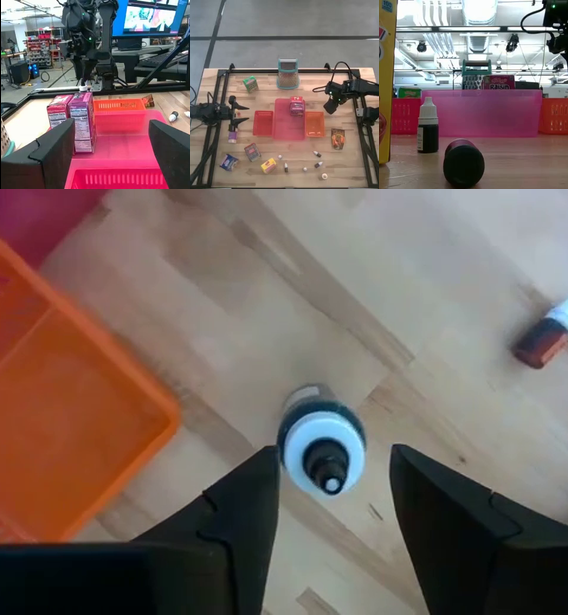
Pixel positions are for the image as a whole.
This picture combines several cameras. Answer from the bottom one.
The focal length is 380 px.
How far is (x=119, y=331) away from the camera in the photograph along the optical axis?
0.221 meters

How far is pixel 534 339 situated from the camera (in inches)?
7.90

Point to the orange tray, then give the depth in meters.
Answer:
(38, 425), 0.228 meters

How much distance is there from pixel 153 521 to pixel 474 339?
8.51 inches

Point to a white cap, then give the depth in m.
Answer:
(322,440), 0.122 m

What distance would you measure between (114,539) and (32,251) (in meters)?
0.167

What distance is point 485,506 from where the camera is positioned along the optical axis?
0.067 metres

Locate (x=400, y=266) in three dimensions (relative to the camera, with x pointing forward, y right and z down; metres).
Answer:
(0.210, 0.065, -0.075)

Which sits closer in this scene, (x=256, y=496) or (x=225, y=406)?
(x=256, y=496)

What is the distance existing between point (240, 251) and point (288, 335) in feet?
0.172

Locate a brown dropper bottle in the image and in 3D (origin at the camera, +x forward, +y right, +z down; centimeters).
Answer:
[552, 330], at (19.6, 14.3, -3.8)

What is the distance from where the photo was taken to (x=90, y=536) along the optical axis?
238 millimetres

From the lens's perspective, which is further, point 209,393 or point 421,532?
point 209,393

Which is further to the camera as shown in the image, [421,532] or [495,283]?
[495,283]

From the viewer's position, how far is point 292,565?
235mm

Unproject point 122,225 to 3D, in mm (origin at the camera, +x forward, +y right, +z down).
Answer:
(214, -88, -97)

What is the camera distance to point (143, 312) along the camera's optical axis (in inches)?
8.64

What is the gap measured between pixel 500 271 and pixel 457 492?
0.183 m

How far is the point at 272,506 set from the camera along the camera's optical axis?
0.093 metres

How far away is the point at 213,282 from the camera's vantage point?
0.707 feet
